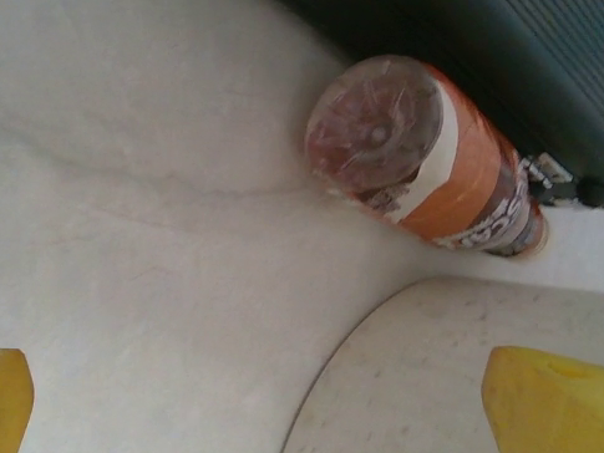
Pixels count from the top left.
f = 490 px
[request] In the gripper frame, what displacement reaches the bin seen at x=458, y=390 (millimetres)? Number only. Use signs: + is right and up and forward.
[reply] (73, -66, 55)
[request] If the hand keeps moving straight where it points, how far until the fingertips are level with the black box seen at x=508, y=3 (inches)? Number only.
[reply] 4.2
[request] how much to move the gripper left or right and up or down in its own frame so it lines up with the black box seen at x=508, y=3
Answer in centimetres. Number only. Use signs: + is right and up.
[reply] (8.7, 5.8)
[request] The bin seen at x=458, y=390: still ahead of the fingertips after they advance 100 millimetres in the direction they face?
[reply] No
